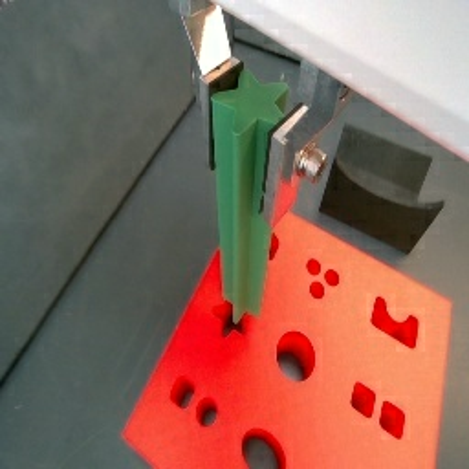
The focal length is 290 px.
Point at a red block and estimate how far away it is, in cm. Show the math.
Position in the image: (363, 391)
Opposite edges: (171, 341), (447, 341)
Size in pixels = 447 - 171 = 276 px
Actual size ≈ 26.0 cm
Distance from the camera = focal length × actual size / size in pixels = 290 × 26.0 / 276 = 27.3 cm
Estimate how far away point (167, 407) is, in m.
0.248
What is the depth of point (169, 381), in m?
0.256
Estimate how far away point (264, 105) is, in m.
0.130
